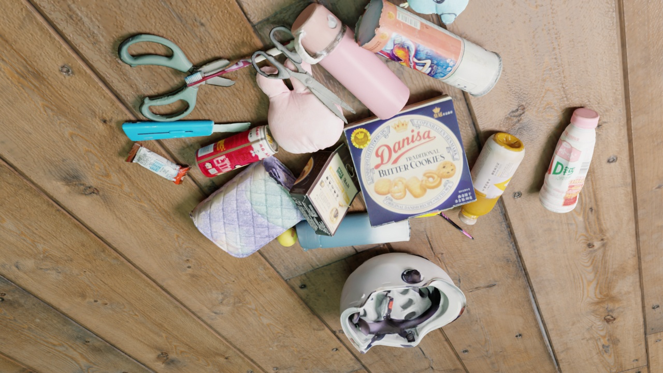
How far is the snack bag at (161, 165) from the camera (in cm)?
82.0
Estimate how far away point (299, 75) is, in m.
0.693
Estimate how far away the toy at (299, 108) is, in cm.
74.8
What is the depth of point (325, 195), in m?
0.814
